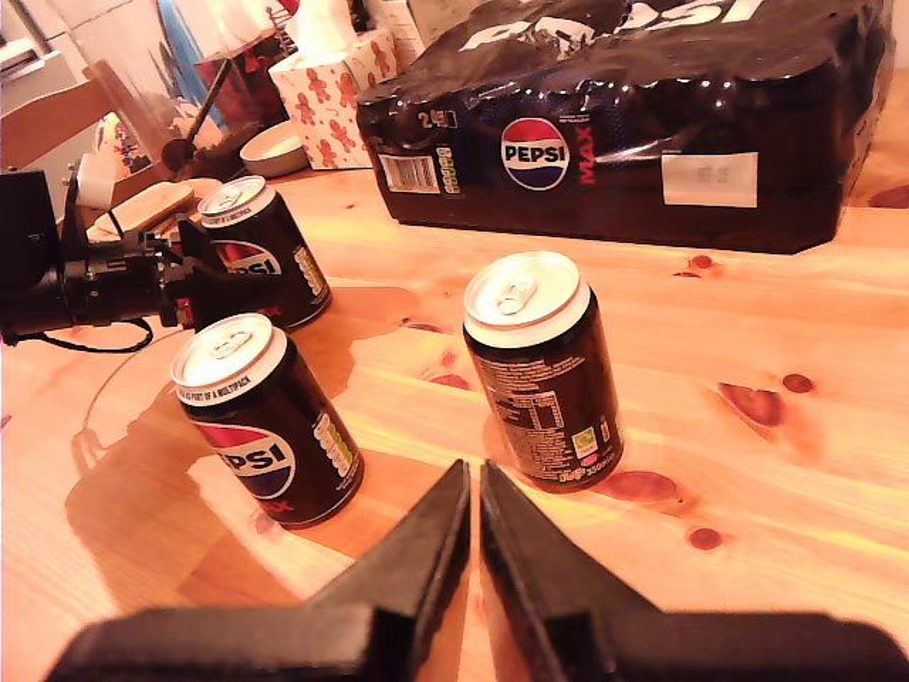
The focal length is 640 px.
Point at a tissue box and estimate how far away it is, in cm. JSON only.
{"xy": [320, 88], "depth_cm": 69.6}
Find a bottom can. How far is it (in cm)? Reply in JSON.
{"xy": [247, 390], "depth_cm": 30.7}
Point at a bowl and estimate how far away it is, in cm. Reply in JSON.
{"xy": [273, 155], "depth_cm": 80.2}
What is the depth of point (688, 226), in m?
0.449
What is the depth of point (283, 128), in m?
0.858
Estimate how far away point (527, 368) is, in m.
0.278
